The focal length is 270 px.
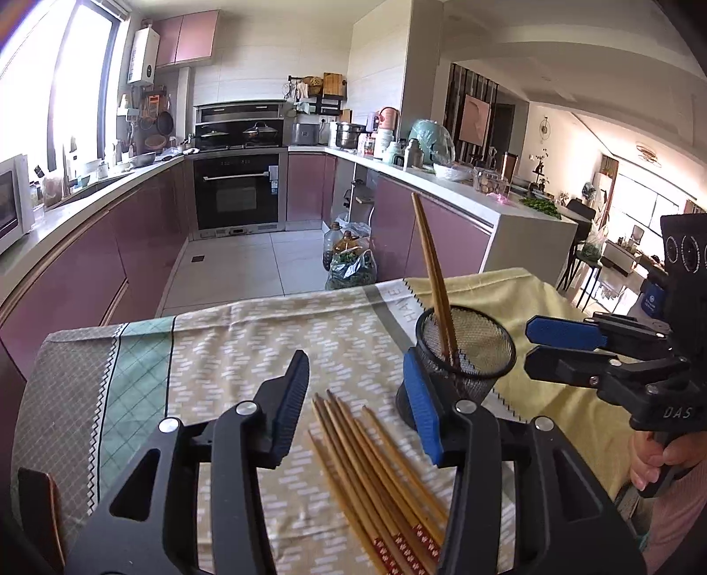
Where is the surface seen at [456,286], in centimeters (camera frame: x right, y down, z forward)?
(17.2, 0.0, 44.5)

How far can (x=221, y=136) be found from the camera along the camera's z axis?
191.4cm

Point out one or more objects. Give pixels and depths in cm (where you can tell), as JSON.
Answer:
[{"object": "patterned cloth", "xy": [230, 350], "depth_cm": 27.5}, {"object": "floor", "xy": [300, 267], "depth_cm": 192.6}, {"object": "oven", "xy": [239, 195], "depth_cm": 211.3}, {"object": "black mesh cup", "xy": [473, 350]}]

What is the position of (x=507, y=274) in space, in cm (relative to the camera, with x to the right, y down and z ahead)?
(31.9, -2.4, 50.7)

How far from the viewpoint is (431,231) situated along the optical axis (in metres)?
1.011

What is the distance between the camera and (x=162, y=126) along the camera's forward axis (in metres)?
1.772

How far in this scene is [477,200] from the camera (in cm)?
78.8

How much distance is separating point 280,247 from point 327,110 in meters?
1.553

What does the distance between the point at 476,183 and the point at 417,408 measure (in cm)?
107.6

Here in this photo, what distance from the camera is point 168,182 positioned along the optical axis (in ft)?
4.929

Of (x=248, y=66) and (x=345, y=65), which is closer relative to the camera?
(x=248, y=66)

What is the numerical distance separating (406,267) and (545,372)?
1137mm

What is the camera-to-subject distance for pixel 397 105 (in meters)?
1.590

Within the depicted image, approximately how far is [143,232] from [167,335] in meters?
1.236

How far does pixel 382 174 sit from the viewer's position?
1337 millimetres

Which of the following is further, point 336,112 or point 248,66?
point 336,112

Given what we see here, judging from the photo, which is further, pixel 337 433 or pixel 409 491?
pixel 337 433

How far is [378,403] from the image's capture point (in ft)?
0.798
